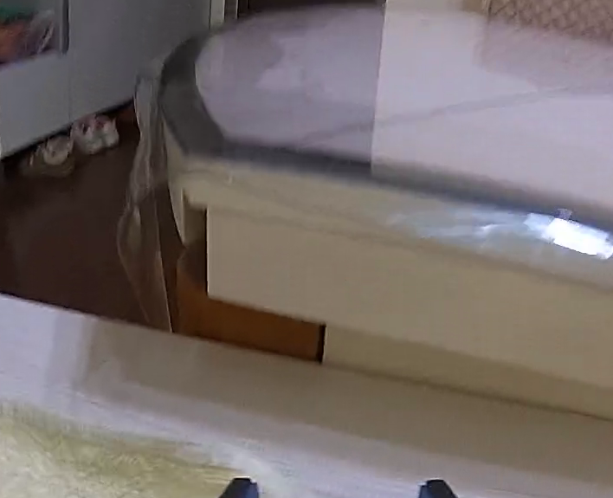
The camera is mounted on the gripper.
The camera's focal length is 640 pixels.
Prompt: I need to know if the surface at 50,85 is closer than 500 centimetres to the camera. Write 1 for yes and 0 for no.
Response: 1

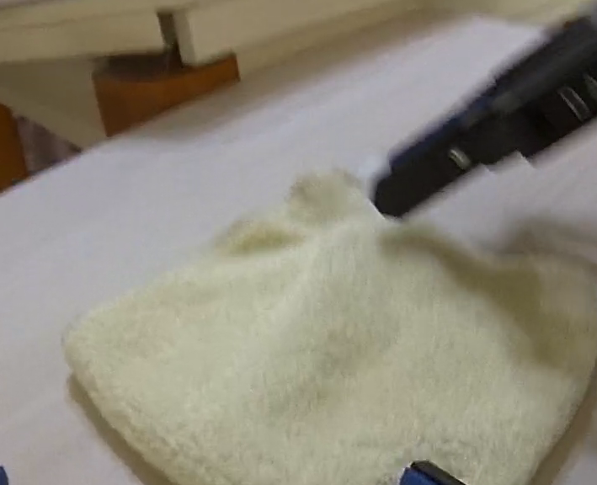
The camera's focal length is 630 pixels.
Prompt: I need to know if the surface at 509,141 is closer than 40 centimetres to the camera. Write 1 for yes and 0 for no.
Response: 1

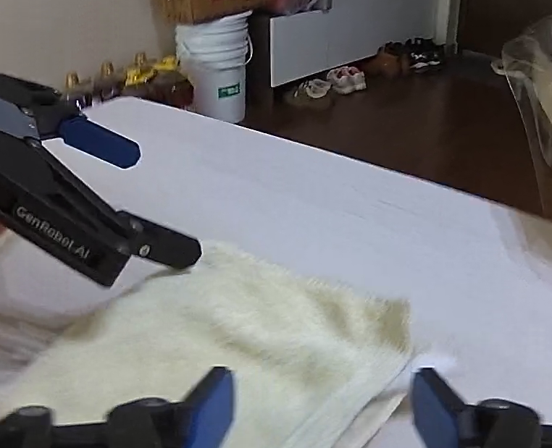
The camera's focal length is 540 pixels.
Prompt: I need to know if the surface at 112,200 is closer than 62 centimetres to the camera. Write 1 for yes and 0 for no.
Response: 1

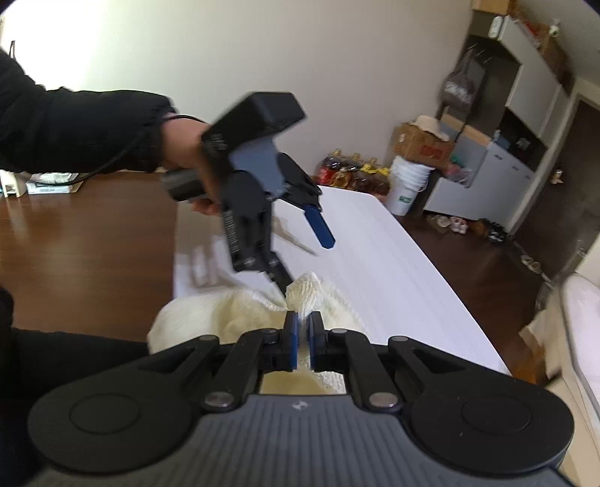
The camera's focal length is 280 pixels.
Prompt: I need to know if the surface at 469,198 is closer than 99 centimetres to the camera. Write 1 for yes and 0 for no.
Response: 0

